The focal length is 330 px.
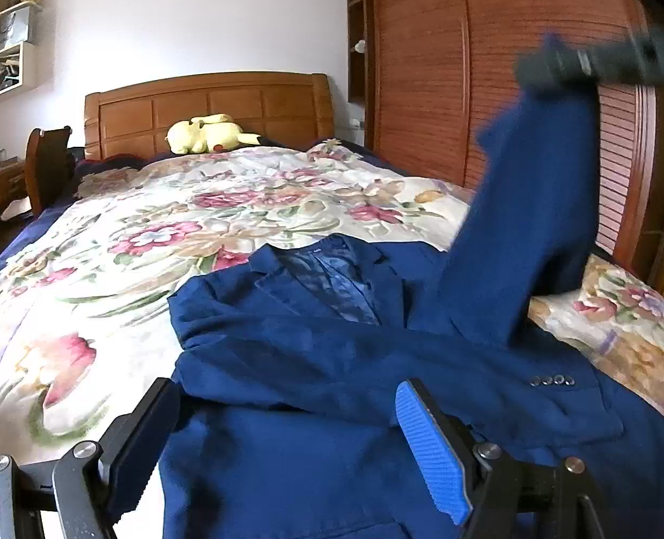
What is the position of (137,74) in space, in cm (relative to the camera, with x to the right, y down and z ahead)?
(-101.0, -111.8, 135.9)

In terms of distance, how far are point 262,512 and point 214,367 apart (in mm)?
126

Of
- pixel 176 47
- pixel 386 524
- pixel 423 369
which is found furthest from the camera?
pixel 176 47

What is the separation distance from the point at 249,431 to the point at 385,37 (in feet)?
5.684

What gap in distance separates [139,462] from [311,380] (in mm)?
216

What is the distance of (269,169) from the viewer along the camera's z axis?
1328 millimetres

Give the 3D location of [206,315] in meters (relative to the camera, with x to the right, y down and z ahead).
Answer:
(-0.138, 0.050, 0.343)

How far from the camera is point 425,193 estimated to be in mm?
838

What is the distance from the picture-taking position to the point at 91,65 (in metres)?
1.203

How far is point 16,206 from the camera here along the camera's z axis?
0.950 m

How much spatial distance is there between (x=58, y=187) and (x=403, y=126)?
4.963 feet

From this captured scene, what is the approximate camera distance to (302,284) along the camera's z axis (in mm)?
447

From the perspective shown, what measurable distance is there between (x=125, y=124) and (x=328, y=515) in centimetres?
186.7

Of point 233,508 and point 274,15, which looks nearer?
point 233,508

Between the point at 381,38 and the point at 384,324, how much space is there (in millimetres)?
1603

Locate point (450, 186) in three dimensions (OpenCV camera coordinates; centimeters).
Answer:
(33.0, -23.1, 85.2)

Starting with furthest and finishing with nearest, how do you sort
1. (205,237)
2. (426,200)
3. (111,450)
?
(426,200), (205,237), (111,450)

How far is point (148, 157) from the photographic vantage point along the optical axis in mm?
1466

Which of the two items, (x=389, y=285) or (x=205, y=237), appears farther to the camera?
(x=205, y=237)

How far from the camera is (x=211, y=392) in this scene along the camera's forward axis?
233 millimetres

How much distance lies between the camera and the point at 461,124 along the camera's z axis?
1.071 metres

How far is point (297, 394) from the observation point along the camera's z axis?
0.238m
